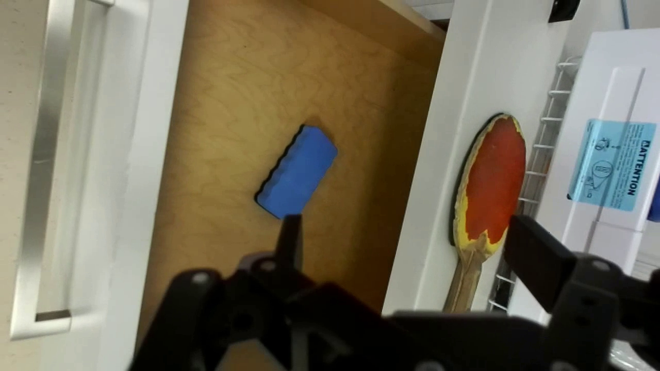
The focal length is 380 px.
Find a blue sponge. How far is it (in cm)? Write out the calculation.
Pixel: (298, 172)
Endpoints: (271, 214), (324, 133)
Size in pixels = sqrt((324 - 271)**2 + (214 - 133)**2) = 97 px
Real size ~ 11.0 cm
Distance from the camera = focal length * real size / size in pixels = 380 * 11.0 / 97 = 43.1 cm
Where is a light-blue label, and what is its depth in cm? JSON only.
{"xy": [611, 165], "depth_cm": 41.6}
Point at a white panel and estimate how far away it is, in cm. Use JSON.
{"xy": [576, 219], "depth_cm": 43.2}
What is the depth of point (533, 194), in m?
0.489
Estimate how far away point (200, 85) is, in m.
0.346
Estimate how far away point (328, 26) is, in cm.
42.9
